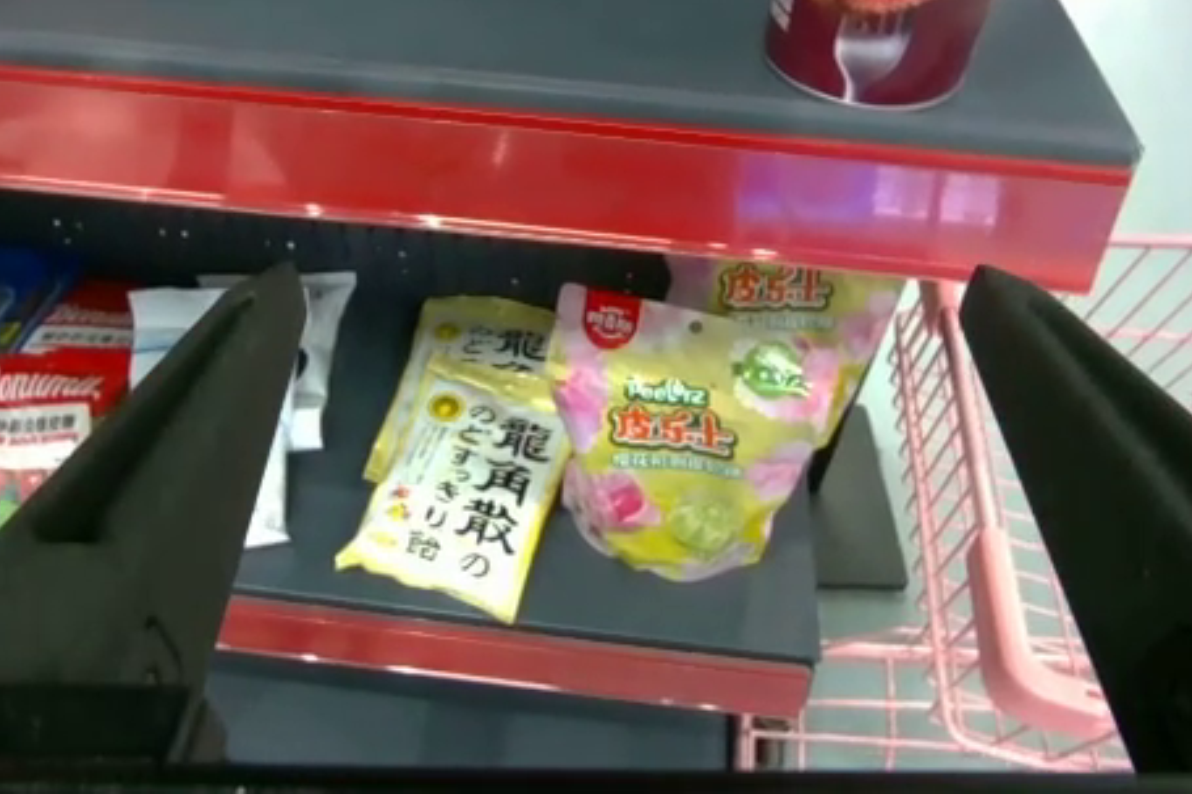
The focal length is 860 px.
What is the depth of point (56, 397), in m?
0.646
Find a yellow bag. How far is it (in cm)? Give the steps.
Position in the image: (465, 493)
Opposite edges: (425, 588), (498, 369)
Size in pixels = √((498 − 425)² + (588 − 369)²) = 231 px
Physical size ≈ 18.0 cm
Depth = focal length × physical size / size in pixels = 860 × 18.0 / 231 = 67.0 cm
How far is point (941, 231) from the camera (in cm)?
26.8
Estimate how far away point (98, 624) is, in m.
0.072
